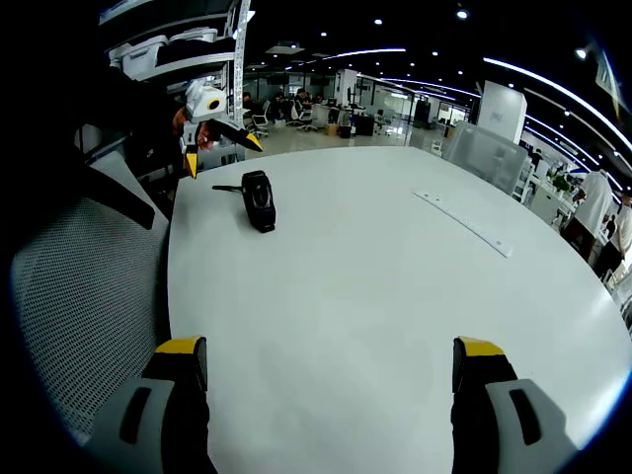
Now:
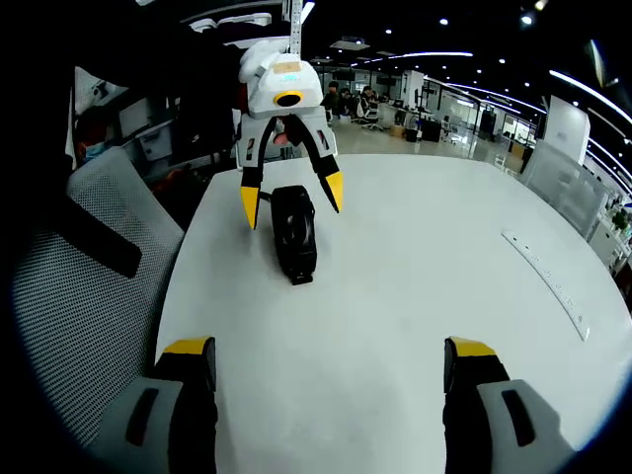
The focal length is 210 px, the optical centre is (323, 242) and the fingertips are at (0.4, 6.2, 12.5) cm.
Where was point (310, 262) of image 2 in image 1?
[272, 216]
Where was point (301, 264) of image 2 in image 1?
[266, 218]
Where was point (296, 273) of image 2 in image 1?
[264, 225]
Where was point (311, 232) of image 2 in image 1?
[271, 197]
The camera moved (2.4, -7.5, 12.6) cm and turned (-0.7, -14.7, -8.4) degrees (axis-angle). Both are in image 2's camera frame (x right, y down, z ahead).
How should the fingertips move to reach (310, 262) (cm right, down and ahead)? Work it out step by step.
Match in image 1: (272, 216)
Lens distortion: small
Corrected for the turn = (272, 216) rotated by (0.7, 14.7, 8.4) degrees = (331, 211)
Disparity in y = 211 - 262 = -51 px
Pixels from centre = 211 - 242 = -31 px
Depth = (focal length * move down - pixels from centre * move ahead) / disparity = (210 * (-7.5) - (-31) * 12.6) / (-51) = (-1575 - (-390.6)) / (-51) = -1184.4 / (-51) = 23.2 cm
Right of the camera = (x - centre x) * depth / focal length = (310 - 323) * 23.2 / 210 = -1.4 cm
Down from the camera = (y - centre y) * depth / focal length = (262 - 242) * 23.2 / 210 = 2.2 cm
From the fingertips = (right, down, depth) - fingertips = (-1.4, 2.2, 23.2) - (0.4, 6.2, 12.5) = (-1.8, -4.0, 10.7) cm
Between the fingers? no
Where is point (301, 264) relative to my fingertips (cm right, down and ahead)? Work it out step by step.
Match in image 1: (266, 218)
Lens distortion: small
Corrected for the turn = (266, 218) rotated by (0.7, 14.7, 8.4) degrees = (325, 212)
Disparity in y = 212 - 264 = -52 px
Pixels from centre = 212 - 242 = -30 px
Depth = (focal length * move down - pixels from centre * move ahead) / disparity = (210 * (-7.5) - (-30) * 12.6) / (-52) = (-1575 - (-378)) / (-52) = -1197 / (-52) = 23.0 cm
Right of the camera = (x - centre x) * depth / focal length = (301 - 323) * 23.0 / 210 = -2.4 cm
Down from the camera = (y - centre y) * depth / focal length = (264 - 242) * 23.0 / 210 = 2.4 cm
From the fingertips = (right, down, depth) - fingertips = (-2.4, 2.4, 23.0) - (0.4, 6.2, 12.5) = (-2.8, -3.8, 10.5) cm
Between the fingers? no
